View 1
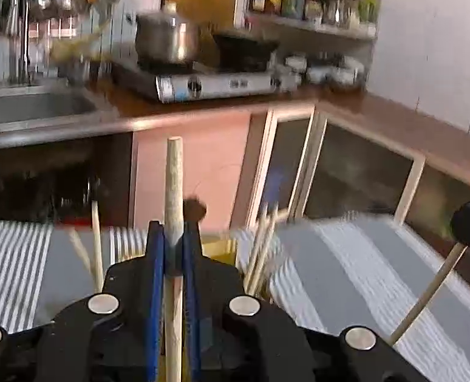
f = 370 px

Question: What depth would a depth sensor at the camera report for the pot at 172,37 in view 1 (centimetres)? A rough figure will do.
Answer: 120

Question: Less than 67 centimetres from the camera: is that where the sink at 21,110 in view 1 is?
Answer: No.

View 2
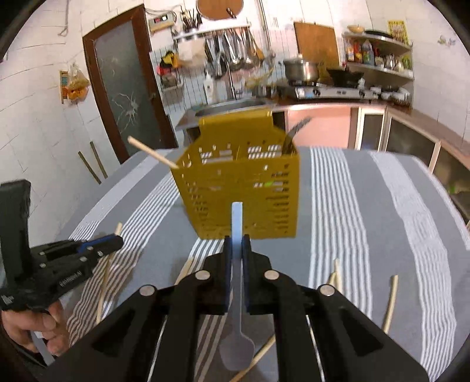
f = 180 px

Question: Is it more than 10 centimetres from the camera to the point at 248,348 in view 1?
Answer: No.

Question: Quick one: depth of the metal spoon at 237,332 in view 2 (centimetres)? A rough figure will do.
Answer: 10

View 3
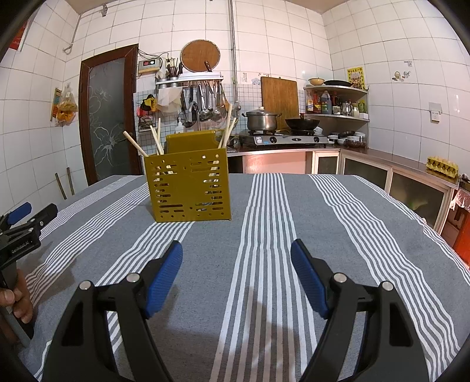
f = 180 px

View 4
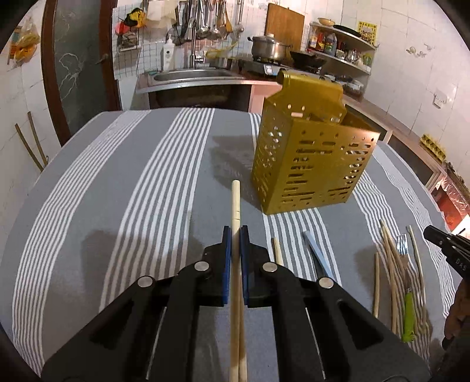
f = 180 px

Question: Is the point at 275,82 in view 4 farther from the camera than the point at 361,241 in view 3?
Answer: Yes.

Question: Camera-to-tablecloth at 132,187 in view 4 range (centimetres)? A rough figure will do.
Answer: 23

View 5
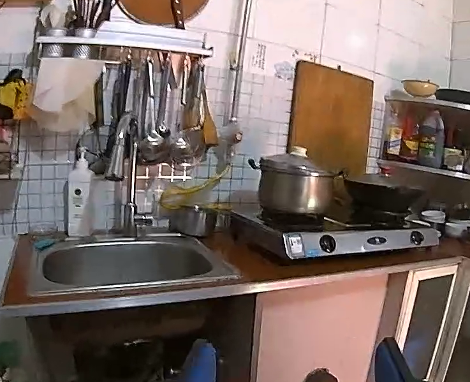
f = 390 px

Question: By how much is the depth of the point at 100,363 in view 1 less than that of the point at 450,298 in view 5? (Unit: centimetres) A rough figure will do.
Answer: 128

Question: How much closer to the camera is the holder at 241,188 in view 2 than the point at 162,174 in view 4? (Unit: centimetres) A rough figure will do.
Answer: 4

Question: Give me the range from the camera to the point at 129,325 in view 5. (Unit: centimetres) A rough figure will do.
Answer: 89

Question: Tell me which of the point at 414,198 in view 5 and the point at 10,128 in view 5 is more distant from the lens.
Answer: point at 414,198 in view 5

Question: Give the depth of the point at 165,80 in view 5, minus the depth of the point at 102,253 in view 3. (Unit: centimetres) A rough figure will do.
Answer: 106

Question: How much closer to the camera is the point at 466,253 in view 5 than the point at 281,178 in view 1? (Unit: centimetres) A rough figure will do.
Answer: 32

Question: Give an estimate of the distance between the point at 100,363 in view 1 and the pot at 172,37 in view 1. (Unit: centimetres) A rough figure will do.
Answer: 127

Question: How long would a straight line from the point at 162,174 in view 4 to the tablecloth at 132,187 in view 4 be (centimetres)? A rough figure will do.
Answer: 5

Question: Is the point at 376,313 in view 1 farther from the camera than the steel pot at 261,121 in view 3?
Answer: No.

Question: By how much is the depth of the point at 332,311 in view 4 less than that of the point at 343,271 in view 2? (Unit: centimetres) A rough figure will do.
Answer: 15

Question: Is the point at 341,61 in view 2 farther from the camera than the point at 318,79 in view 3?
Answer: No.

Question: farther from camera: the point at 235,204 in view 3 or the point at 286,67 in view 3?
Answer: point at 286,67 in view 3

